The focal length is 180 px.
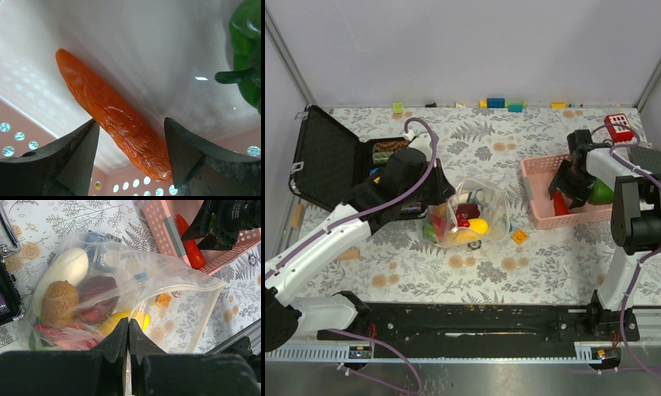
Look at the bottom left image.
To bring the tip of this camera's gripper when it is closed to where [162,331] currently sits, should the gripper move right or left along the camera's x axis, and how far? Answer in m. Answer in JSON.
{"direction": "right", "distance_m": 0.078}

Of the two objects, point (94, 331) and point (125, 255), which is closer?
point (94, 331)

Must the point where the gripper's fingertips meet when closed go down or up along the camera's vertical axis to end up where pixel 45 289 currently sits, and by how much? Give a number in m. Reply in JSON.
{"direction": "up", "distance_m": 0.033}

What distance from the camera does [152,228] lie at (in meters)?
0.401

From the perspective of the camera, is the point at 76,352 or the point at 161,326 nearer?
the point at 76,352

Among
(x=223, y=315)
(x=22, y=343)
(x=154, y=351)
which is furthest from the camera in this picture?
(x=223, y=315)

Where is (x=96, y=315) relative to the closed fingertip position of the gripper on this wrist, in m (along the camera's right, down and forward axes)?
(-0.050, 0.006, 0.119)

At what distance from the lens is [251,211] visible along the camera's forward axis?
12.03 inches

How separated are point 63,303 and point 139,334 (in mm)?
184

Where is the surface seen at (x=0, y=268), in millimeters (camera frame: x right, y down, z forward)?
(-190, -43, 254)

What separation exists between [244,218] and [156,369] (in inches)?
15.13

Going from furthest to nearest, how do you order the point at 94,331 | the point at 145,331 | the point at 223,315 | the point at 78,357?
the point at 223,315 → the point at 145,331 → the point at 94,331 → the point at 78,357

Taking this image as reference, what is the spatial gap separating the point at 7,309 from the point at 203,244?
0.438m

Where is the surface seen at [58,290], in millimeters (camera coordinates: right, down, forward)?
(-105, -10, 256)

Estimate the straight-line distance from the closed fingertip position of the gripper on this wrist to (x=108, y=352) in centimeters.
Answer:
7.3

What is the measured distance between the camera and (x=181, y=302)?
17.56 inches

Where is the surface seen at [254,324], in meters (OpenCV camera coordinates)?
(0.415, 0.090, 0.580)

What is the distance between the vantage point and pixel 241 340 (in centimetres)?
53.4

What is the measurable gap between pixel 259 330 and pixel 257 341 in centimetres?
3.8

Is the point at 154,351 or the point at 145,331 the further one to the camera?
the point at 145,331

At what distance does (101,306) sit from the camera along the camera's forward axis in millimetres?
272

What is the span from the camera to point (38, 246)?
31.1 centimetres

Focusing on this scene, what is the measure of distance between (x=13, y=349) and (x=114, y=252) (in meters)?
0.237

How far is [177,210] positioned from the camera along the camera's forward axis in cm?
45.1

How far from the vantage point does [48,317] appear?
250mm

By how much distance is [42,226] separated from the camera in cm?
31.5

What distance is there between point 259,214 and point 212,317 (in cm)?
28.0
